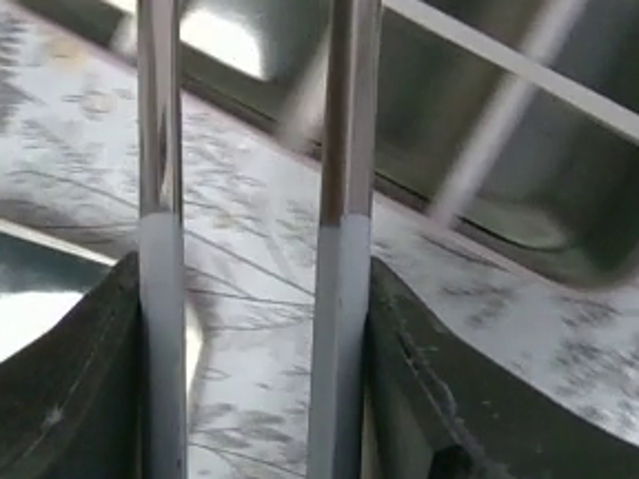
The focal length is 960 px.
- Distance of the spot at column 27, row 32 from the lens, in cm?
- It's 27.8 cm away.
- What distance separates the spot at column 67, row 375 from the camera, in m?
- 0.095 m, roughly.
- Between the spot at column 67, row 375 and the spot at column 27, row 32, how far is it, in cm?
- Best guess: 20.7 cm.
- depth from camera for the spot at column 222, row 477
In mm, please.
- About 307 mm.
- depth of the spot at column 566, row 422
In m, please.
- Estimated at 0.087 m.
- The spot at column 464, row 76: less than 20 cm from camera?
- nope
